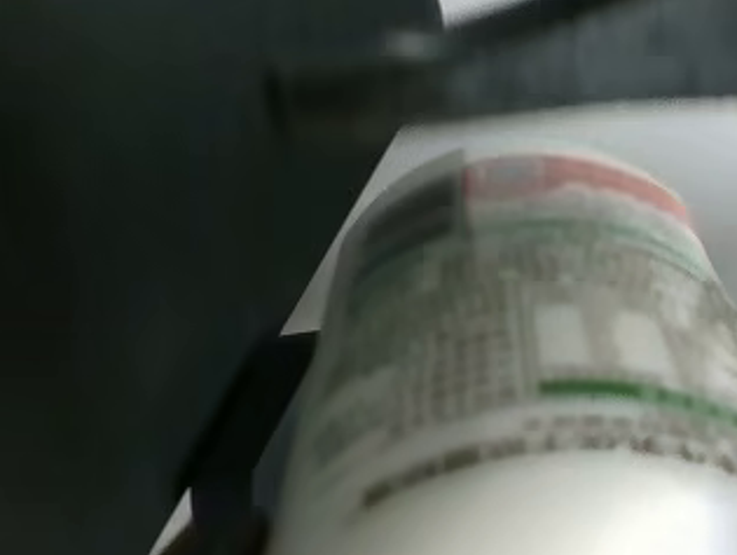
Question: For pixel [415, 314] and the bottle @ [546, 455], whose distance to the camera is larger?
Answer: Pixel [415, 314] is the more distant one.

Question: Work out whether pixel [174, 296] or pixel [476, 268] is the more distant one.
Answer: The more distant is pixel [174, 296].

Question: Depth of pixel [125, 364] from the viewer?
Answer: That's 42.2 centimeters.

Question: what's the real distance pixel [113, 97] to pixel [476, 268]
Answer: Around 29.1 centimeters.

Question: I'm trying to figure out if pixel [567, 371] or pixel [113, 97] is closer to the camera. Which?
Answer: Pixel [567, 371], I think.

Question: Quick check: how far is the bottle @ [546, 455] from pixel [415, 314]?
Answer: Best guess: 3.2 centimeters.

